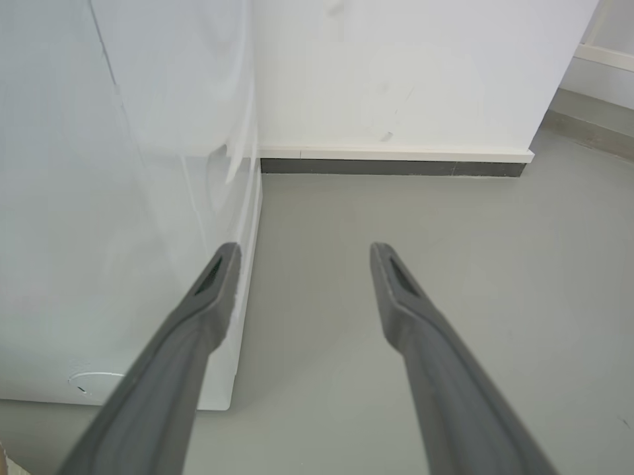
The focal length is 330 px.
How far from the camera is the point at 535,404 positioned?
460mm

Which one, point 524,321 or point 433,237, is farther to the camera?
point 433,237

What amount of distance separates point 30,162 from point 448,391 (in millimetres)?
204

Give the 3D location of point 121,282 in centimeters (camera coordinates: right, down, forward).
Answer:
(-13.8, 3.2, 22.0)

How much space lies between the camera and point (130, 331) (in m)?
0.267

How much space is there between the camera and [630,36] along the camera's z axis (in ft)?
3.225

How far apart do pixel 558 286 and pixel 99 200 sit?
728mm

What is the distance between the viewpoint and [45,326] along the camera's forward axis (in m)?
0.258

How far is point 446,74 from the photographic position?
69.7 centimetres

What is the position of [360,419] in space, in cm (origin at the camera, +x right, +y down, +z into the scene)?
(5.7, 24.4, 43.7)

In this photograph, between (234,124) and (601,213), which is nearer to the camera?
(234,124)

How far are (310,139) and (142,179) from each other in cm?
66.9

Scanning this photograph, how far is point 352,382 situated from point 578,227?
2.097 feet

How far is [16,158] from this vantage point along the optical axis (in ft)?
0.492

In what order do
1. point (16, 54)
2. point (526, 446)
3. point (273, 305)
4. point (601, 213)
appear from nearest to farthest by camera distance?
point (526, 446)
point (16, 54)
point (273, 305)
point (601, 213)

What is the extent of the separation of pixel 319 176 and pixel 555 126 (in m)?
0.837

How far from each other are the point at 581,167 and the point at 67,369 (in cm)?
121.5

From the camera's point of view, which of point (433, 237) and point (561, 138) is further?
point (561, 138)

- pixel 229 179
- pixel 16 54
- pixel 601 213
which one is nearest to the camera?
pixel 16 54

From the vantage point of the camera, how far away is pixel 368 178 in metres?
0.852

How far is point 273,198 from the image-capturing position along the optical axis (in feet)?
2.562

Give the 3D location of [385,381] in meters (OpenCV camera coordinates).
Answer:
(0.098, 0.209, 0.475)

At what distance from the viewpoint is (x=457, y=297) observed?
58.9cm
